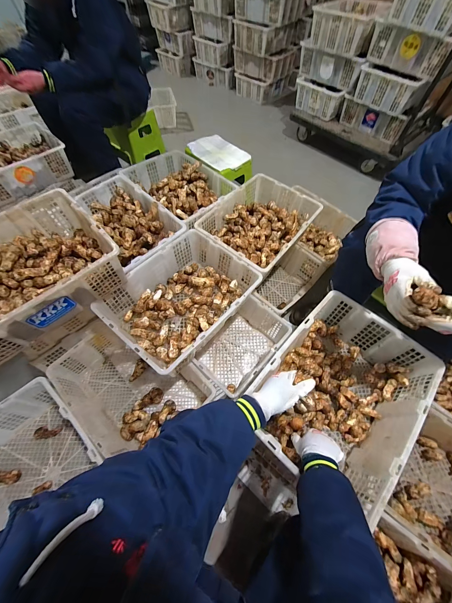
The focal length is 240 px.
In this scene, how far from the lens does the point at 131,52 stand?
126.1cm

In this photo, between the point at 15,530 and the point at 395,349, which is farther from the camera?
the point at 395,349

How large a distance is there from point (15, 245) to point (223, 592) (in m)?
0.898

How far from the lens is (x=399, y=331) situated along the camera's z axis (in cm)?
67.1

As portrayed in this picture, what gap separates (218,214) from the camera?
102.2cm

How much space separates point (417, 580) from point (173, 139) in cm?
264.9

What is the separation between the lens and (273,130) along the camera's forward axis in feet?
6.821

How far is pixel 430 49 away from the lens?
125.8 cm

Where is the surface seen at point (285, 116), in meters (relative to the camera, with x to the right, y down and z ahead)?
(0.570, -1.741, 2.232)

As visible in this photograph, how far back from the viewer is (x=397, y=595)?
604 mm

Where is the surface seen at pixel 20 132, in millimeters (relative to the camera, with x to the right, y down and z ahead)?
(-1191, -986, 1401)

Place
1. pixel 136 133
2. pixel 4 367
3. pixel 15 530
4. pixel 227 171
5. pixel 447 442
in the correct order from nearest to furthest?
pixel 15 530, pixel 447 442, pixel 4 367, pixel 227 171, pixel 136 133

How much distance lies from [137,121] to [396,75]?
5.256ft

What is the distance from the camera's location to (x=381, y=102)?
58.64 inches

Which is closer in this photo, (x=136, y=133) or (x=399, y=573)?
(x=399, y=573)

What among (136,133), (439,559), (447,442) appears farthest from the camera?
(136,133)

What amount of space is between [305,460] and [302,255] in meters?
0.887

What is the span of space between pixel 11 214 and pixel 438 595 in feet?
5.169

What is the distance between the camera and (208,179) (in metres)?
1.188

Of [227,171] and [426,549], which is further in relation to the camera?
[227,171]

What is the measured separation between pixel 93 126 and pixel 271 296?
1352 millimetres

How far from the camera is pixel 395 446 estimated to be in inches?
22.14

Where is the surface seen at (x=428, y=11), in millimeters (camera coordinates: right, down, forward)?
(1003, -1429, 1159)
